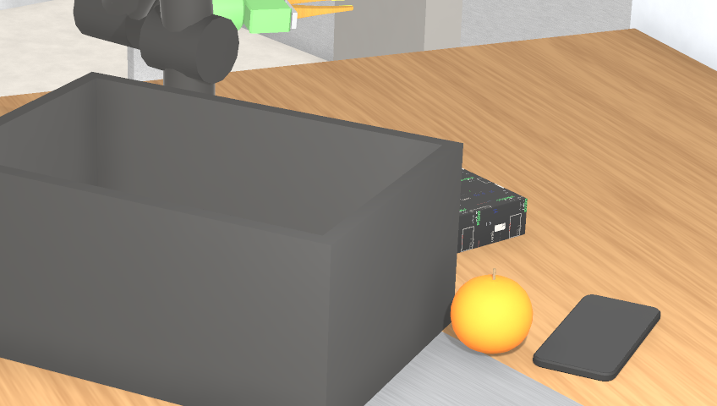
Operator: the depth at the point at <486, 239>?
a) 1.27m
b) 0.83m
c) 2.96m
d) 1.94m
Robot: d
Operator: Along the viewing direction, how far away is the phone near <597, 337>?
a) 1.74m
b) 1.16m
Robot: a
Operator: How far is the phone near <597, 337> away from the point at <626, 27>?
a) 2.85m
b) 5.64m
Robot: a
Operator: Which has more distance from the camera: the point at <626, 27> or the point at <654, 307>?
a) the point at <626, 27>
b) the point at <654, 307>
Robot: a
